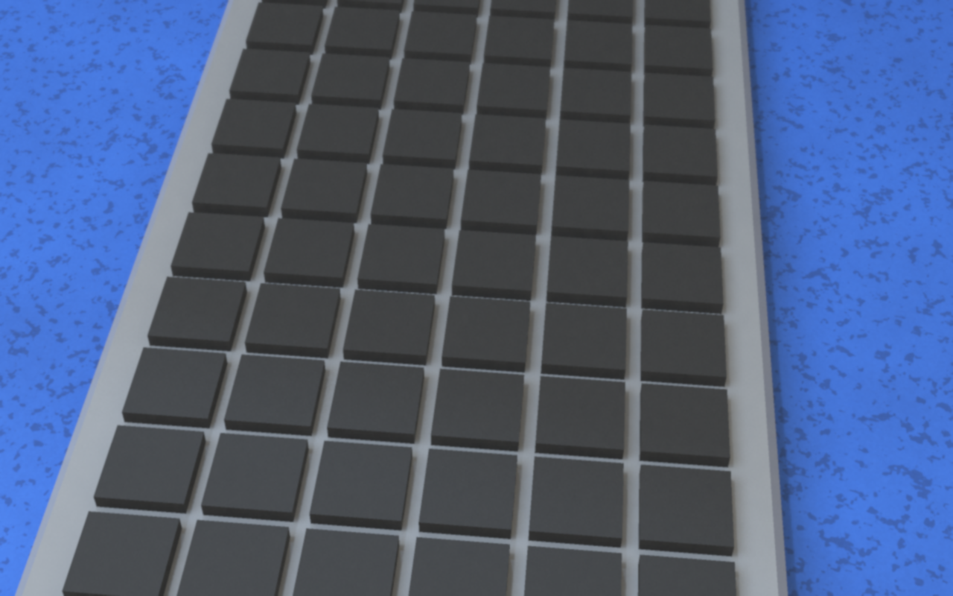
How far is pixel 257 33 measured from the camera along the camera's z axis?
0.341m

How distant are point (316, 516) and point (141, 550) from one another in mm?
30

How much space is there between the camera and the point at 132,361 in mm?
273

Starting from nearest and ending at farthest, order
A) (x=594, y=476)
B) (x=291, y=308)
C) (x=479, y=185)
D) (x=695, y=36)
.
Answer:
(x=594, y=476) < (x=291, y=308) < (x=479, y=185) < (x=695, y=36)

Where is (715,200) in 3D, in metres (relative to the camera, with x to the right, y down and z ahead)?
(0.051, -0.021, 0.301)

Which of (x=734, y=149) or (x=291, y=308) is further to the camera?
(x=734, y=149)

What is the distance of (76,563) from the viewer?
0.238 m

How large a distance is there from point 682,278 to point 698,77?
0.218 ft

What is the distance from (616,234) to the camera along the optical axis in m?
0.295

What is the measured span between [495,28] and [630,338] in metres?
0.101

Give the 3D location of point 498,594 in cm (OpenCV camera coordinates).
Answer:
(0.4, 4.9, 23.4)

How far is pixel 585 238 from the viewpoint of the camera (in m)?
0.293

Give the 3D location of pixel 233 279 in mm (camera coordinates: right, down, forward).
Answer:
(-49, -4, 288)

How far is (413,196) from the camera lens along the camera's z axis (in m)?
0.301

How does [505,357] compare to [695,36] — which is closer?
[505,357]

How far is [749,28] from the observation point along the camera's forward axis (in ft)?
1.222

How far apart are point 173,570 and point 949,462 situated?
0.148m

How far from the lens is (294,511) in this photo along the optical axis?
248mm

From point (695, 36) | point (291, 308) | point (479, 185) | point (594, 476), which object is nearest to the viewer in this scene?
point (594, 476)

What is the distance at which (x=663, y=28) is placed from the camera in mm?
343

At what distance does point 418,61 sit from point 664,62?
0.190ft

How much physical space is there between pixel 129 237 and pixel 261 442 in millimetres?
82
